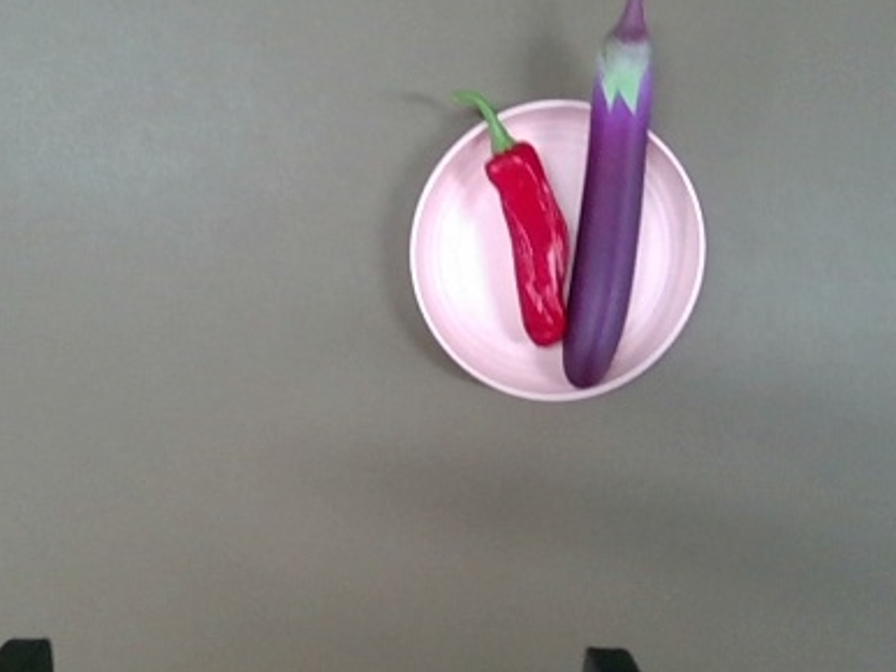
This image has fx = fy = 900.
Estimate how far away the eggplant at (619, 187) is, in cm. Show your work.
Real span ≈ 3.6 cm
Endpoints: (584, 183), (641, 190)
Apparent span = √((641 − 584)² + (190 − 183)²) = 57 px
Distance from the camera = focal length × real span / apparent span = 900 × 3.6 / 57 = 56.8 cm
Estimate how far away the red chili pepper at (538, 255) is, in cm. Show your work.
Real span ≈ 14.6 cm
Endpoints: (499, 120), (562, 333)
Apparent span = √((562 − 499)² + (333 − 120)²) = 222 px
Distance from the camera = focal length × real span / apparent span = 900 × 14.6 / 222 = 59.2 cm
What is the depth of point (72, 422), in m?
0.626
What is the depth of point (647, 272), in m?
0.615
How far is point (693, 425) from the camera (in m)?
0.644
